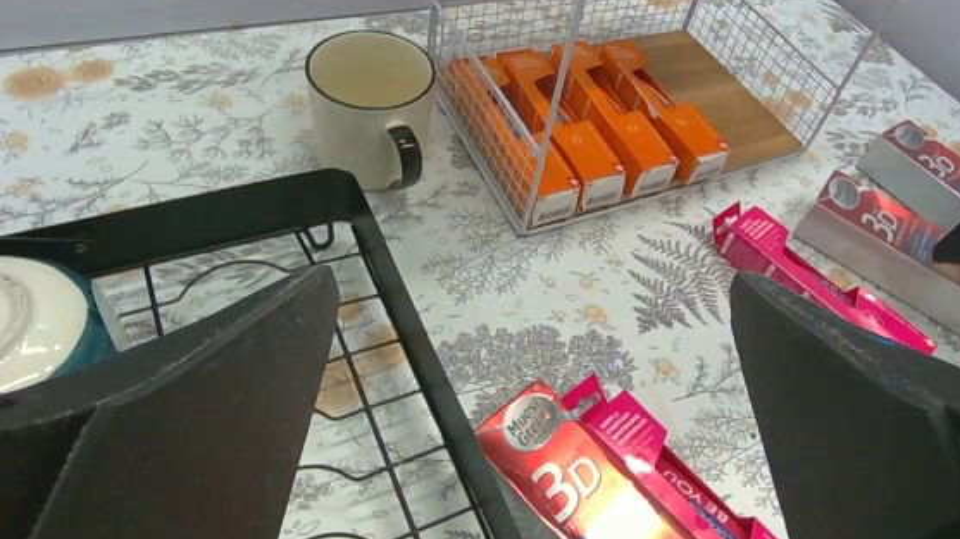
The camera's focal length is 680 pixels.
> Checking: how far is the orange toothpaste carton at (529, 73) from my camera right now in millimeters?
565
> What lateral correction lines the TCP up with the orange toothpaste carton at (529, 73) in millimeters? Positive means left.
+8
> Looking at this frame, how far are the fingertips from the pink carton at (752, 240) in millimeters?
389
